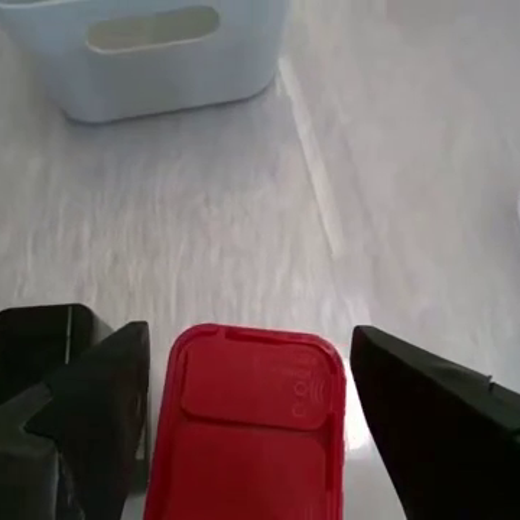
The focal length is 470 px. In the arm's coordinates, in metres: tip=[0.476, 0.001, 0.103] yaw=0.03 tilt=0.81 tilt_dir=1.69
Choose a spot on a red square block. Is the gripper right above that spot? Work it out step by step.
Red square block: pixel (247, 421)
Where the gripper would land: (255, 360)
Gap right in the picture ≈ -0.002 m
Gap up in the picture ≈ -0.015 m
Picture right, in the arm's axes = (cos(yaw), sin(yaw)) = (cos(0.03), sin(0.03)) = (1.000, 0.030)
Picture up, in the arm's axes = (-sin(yaw), cos(yaw)) = (-0.030, 1.000)
Move = gap right × picture right + gap up × picture up = -0.002 × (1.000, 0.030) + (-0.015) × (-0.030, 1.000) = (-0.002, -0.015) m
Goal = tip + move = (0.476, 0.001) + (-0.002, -0.015) = (0.474, -0.014) m
Length of the move = √((-0.002)² + (-0.015)²) = 0.015 m
Lined up (within 0.02 m)? 0.015 < 0.02, so yes
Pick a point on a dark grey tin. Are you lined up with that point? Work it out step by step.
Dark grey tin: pixel (33, 347)
Where the gripper would land: (255, 360)
Gap right in the picture ≈ -0.062 m
Gap up in the picture ≈ 0.004 m
Picture right, in the arm's axes = (cos(yaw), sin(yaw)) = (cos(0.03), sin(0.03)) = (1.000, 0.030)
Picture up, in the arm's axes = (-sin(yaw), cos(yaw)) = (-0.030, 1.000)
Move = gap right × picture right + gap up × picture up = -0.062 × (1.000, 0.030) + 0.004 × (-0.030, 1.000) = (-0.062, 0.002) m
Goal = tip + move = (0.476, 0.001) + (-0.062, 0.002) = (0.414, 0.003) m
Length of the move = √((-0.062)² + 0.002²) = 0.062 m
Lined up (within 0.02 m)? 0.062 ≥ 0.02, so no
